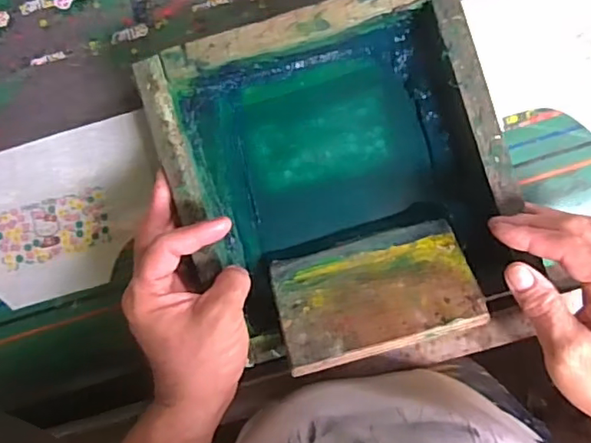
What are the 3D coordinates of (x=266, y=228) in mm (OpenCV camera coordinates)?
(-24, 6, 473)

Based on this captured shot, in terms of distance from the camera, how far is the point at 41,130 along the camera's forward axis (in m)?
0.499

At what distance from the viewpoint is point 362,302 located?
0.418 m

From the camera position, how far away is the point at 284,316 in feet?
1.389

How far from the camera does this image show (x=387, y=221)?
1.525ft

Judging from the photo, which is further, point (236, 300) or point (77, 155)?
point (77, 155)

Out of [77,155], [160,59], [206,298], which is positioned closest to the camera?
[206,298]

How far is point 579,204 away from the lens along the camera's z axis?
0.463 metres

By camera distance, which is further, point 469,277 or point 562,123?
point 562,123

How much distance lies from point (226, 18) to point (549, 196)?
1.016 ft

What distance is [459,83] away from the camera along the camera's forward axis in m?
0.419

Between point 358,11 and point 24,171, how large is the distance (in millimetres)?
314

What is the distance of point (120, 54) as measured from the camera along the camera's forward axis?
1.634ft

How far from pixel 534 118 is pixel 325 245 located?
0.656 ft

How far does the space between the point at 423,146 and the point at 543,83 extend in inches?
4.39

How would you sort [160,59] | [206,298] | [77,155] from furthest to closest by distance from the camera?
[77,155] > [160,59] > [206,298]

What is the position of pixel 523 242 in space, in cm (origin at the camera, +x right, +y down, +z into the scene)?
(14.9, 1.4, 37.2)

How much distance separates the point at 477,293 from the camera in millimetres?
402

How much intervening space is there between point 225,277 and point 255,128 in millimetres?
136

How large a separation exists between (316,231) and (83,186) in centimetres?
20.7

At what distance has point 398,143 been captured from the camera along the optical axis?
46.8 centimetres

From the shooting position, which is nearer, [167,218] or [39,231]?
[167,218]

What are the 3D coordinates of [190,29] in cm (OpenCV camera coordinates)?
(-9.0, -16.5, 48.6)
